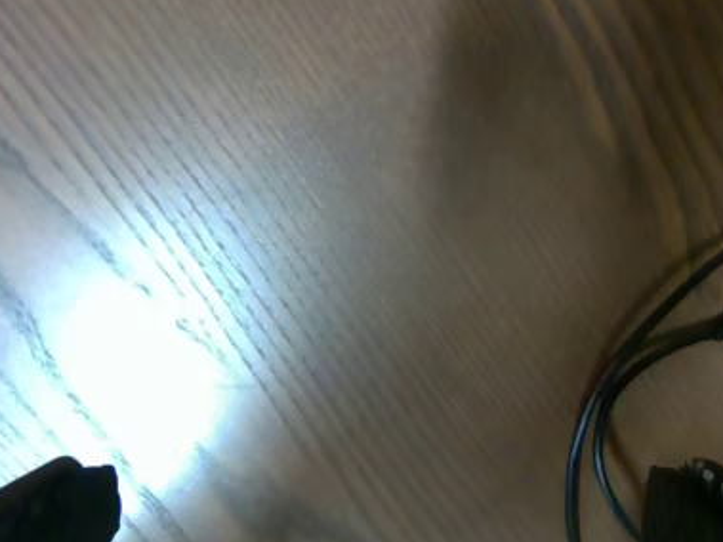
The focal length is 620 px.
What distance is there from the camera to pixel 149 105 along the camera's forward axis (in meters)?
0.244

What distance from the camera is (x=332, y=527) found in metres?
0.290

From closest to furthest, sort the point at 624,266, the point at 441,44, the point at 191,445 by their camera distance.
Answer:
the point at 441,44
the point at 624,266
the point at 191,445

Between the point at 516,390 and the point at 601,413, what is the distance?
41mm

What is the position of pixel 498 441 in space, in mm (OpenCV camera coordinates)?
(62, 78, 278)

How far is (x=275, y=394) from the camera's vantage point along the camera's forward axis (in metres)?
0.273

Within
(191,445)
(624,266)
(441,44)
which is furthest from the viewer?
(191,445)

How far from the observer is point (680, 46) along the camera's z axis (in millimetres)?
237

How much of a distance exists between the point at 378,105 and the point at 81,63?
11.4cm

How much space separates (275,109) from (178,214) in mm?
58

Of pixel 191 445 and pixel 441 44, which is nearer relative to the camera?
pixel 441 44

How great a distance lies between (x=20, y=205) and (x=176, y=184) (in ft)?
0.210

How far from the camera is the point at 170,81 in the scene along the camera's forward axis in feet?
0.792

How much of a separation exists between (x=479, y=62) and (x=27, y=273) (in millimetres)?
202

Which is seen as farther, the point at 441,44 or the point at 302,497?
the point at 302,497

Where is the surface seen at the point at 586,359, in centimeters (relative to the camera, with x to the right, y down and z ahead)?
(9.9, 3.9, 26.9)

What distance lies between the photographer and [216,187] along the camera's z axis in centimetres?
25.1

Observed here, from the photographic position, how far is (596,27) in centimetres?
23.5

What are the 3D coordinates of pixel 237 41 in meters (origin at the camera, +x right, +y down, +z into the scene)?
(-0.047, -0.087, 0.237)

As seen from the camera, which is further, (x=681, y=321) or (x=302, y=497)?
(x=302, y=497)

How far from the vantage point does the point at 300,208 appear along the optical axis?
0.830 feet

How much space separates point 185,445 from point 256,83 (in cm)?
16.0

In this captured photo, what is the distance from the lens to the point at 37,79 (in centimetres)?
24.1
